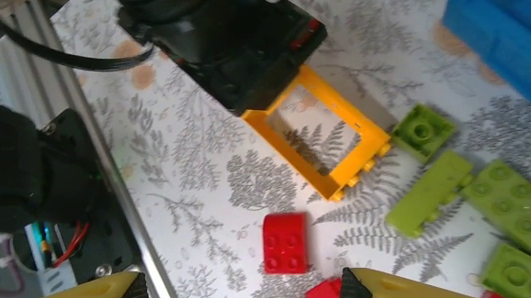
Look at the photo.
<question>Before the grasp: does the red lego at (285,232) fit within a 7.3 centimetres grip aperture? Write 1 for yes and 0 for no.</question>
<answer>1</answer>
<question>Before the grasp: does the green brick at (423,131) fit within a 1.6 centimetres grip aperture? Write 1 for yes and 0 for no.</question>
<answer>0</answer>
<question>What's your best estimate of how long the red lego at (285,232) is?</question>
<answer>4.5 centimetres</answer>
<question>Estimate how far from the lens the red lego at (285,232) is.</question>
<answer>27.8 centimetres</answer>
